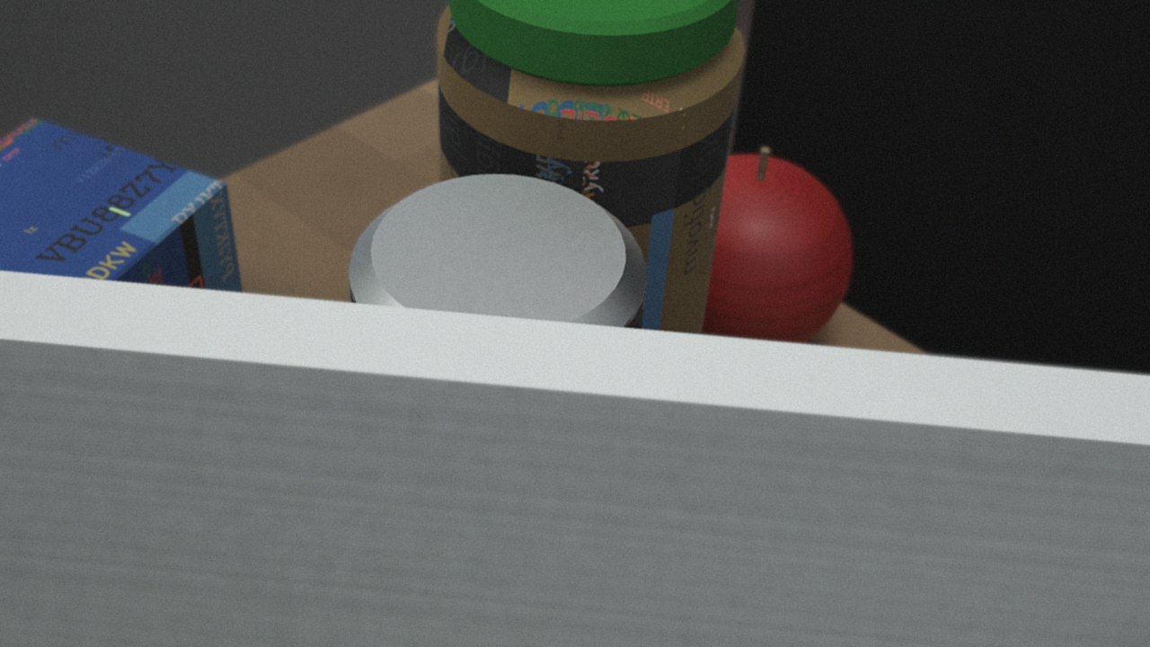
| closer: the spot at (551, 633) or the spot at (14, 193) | The spot at (551, 633). |
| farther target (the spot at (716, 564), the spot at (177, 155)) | The spot at (177, 155). |
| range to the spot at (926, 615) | 0.19 m. |
